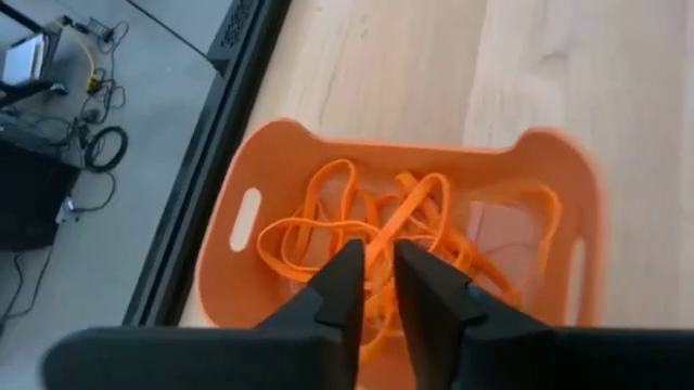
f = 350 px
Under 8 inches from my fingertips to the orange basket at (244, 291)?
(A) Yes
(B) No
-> A
